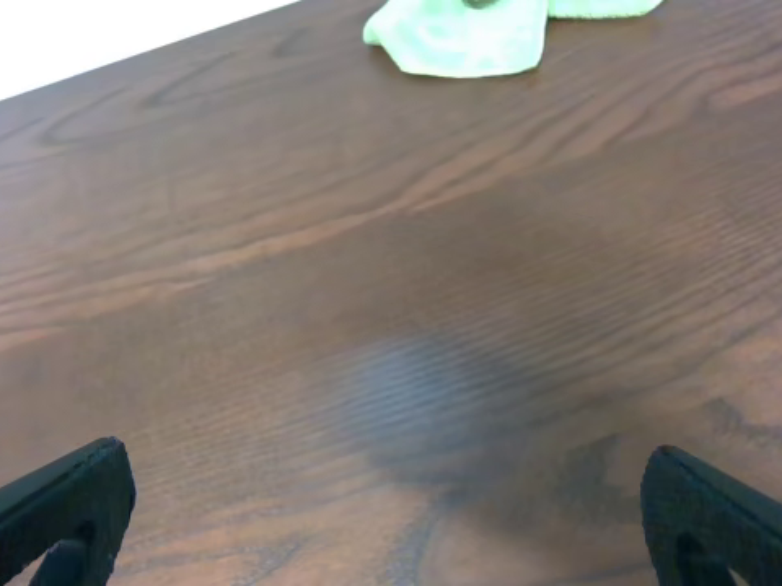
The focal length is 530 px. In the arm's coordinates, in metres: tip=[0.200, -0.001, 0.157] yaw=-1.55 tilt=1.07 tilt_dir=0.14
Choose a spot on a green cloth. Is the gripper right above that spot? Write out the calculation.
Green cloth: pixel (445, 39)
Where the gripper would land: below the image
Gap right in the image ≈ 0.019 m
Gap up in the image ≈ 0.405 m
Image right, in the arm's axes = (cos(yaw), sin(yaw)) = (cos(-1.55), sin(-1.55)) = (0.021, -1.000)
Image up, in the arm's axes = (-sin(yaw), cos(yaw)) = (1.000, 0.021)
Move = gap right · image right + gap up · image up = 0.019 · (0.021, -1.000) + 0.405 · (1.000, 0.021) = (0.405, -0.010) m
Target = tip + move = (0.200, -0.001) + (0.405, -0.010) = (0.605, -0.011) m
Length of the move = √(0.405² + (-0.010)²) = 0.405 m
Lined up (within 0.02 m)? 0.405 ≥ 0.02, so no
